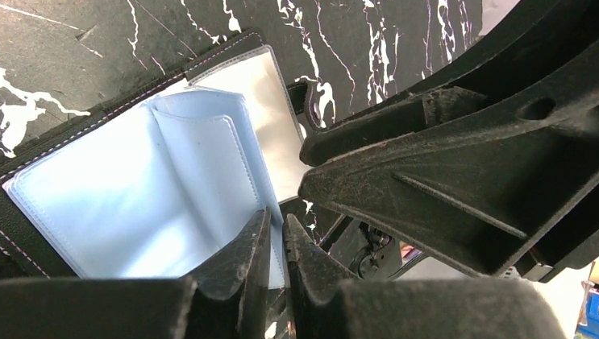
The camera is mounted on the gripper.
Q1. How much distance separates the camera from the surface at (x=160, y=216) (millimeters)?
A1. 162 millimeters

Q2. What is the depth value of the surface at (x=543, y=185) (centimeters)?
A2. 11.9 centimeters

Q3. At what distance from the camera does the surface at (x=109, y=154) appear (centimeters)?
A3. 14.1 centimeters

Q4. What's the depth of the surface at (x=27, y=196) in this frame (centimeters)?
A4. 12.1 centimeters

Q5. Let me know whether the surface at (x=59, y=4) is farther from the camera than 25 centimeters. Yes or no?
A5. no

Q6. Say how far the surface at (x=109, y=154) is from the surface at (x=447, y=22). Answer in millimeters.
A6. 385 millimeters

